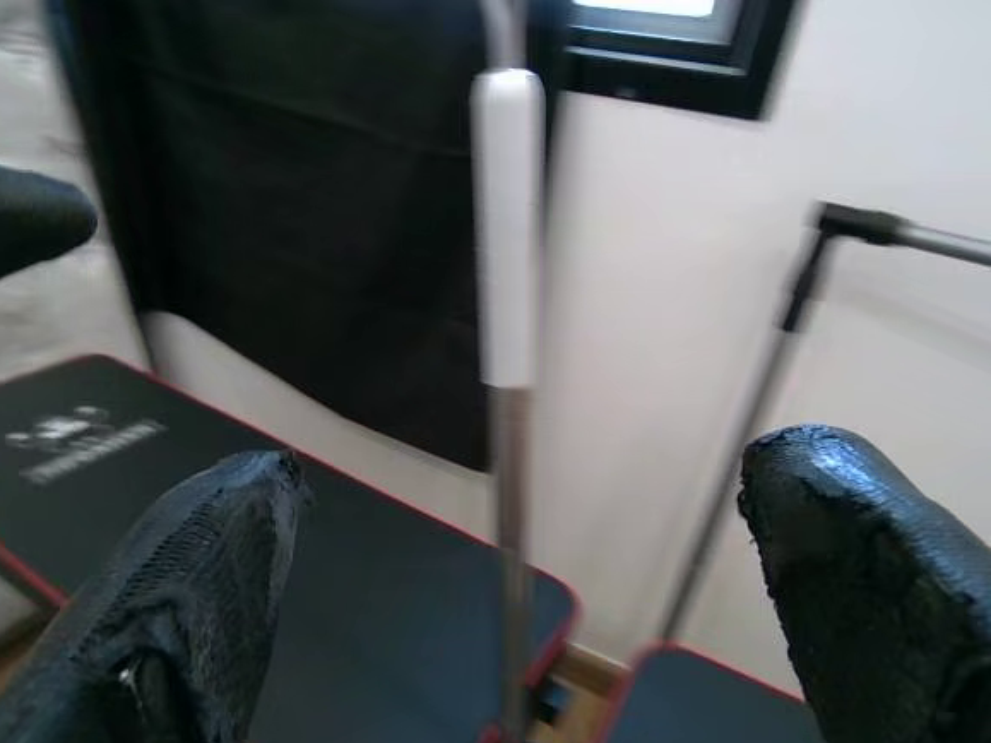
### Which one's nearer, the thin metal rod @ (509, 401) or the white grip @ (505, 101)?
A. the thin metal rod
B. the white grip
B

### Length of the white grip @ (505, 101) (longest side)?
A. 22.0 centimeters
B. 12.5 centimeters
B

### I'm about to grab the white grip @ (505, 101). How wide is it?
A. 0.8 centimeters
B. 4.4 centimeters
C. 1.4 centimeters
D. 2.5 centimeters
D

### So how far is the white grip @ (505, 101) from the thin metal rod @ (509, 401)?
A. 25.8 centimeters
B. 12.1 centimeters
B

